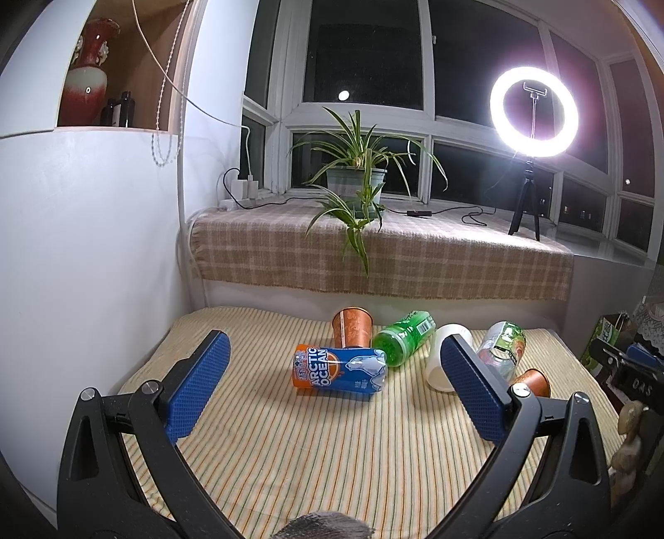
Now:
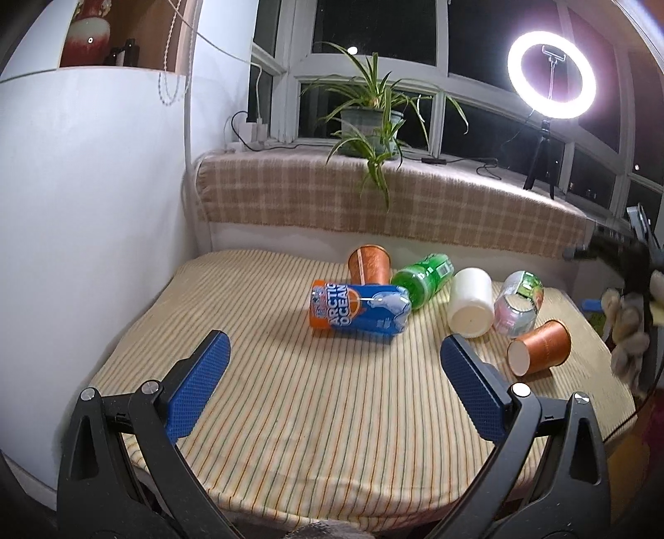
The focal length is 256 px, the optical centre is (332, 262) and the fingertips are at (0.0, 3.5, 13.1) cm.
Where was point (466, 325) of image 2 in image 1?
[443, 380]
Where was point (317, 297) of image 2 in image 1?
[299, 361]
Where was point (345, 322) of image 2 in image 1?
[325, 383]
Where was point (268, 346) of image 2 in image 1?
[256, 403]
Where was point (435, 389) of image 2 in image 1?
[409, 441]
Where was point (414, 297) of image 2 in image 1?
[393, 356]
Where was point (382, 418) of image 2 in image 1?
[357, 470]
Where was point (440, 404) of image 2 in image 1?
[414, 455]
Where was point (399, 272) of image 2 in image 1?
[379, 333]
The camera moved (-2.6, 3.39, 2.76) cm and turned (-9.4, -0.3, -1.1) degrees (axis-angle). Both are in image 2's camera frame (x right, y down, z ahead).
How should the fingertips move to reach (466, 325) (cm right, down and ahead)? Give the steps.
In image 1: (443, 380)
Lens distortion: large, but it has little effect on this depth
Corrected for the turn = (443, 380) rotated by (9.4, 0.3, 1.1) degrees = (436, 334)
Shift in x = 436 − 466 = -30 px
Pixels from centre = 436 − 332 = 104 px
Depth = (focal length × move right − pixels from centre × move ahead) / shift = (256 × (-2.6) − 104 × 2.76) / (-30) = (-665.6 − 287.04) / (-30) = -952.64 / (-30) = 31.8 cm
Right of the camera ≈ 18.9 cm
Down from the camera ≈ 8.8 cm
From the fingertips = (right, down, depth) − fingertips = (18.9, 8.8, 31.8) − (0.0, 3.5, 13.1) = (18.9, 5.3, 18.7) cm
Between the fingers? no
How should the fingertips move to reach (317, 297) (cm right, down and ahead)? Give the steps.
In image 1: (299, 361)
Lens distortion: too large to triangulate
Estimated depth ≈ 30.9 cm
Right of the camera = (x − centre x) × depth / focal length = (317 − 332) × 30.9 / 256 = -1.8 cm
Down from the camera = (y − centre y) × depth / focal length = (297 − 262) × 30.9 / 256 = 4.2 cm
From the fingertips = (right, down, depth) − fingertips = (-1.8, 4.2, 30.9) − (0.0, 3.5, 13.1) = (-1.8, 0.7, 17.8) cm
Between the fingers? no
